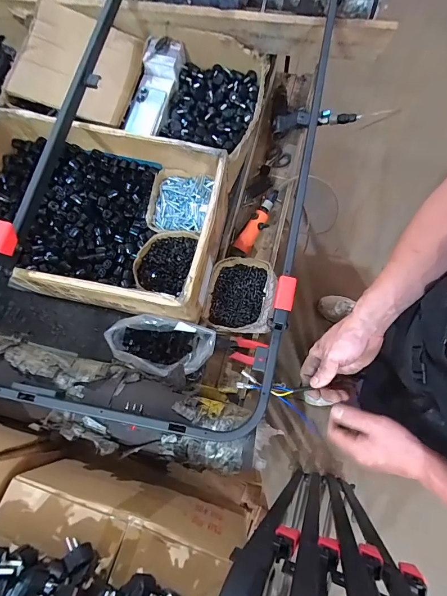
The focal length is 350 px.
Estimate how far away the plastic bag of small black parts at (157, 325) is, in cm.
73.1
